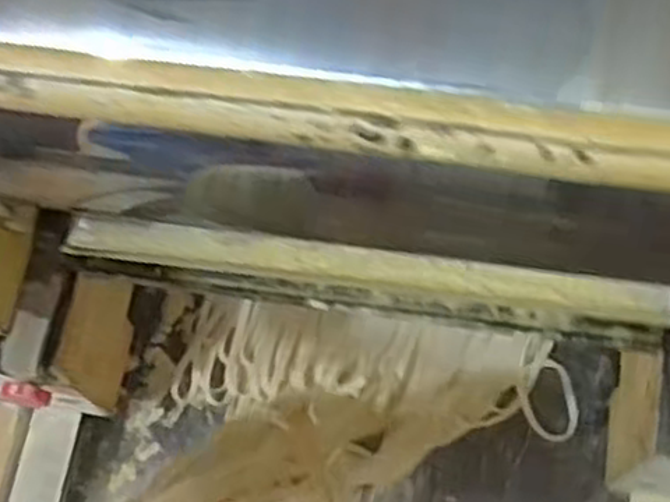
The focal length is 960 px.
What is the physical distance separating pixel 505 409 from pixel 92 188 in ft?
1.162

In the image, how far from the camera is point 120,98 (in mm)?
257

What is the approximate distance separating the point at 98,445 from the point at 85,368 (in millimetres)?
124

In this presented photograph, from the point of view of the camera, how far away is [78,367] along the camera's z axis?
0.559m

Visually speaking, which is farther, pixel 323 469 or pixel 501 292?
pixel 323 469

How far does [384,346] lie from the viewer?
2.220 feet

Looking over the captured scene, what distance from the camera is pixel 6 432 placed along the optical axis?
626mm

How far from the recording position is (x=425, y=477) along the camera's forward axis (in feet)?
2.157

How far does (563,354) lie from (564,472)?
0.082 m

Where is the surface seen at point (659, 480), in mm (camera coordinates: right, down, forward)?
(188, 133, 543)

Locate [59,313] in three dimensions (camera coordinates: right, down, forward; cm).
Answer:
(-14.9, 3.4, 51.9)

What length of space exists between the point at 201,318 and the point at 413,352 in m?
0.154

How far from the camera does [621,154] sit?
0.240m

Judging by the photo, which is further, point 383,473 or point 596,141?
point 383,473

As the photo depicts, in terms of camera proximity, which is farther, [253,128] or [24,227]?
[24,227]

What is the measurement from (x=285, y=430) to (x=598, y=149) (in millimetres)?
454

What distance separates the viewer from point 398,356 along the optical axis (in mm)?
676

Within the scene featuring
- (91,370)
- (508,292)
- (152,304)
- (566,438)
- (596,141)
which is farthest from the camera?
(152,304)

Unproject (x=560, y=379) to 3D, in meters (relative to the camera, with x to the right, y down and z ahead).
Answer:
(0.159, 0.091, 0.666)

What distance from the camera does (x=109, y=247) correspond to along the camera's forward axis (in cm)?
44.1

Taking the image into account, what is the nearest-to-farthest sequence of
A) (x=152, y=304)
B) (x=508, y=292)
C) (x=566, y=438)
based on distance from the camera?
1. (x=508, y=292)
2. (x=566, y=438)
3. (x=152, y=304)

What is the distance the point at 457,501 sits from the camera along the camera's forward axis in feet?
2.144
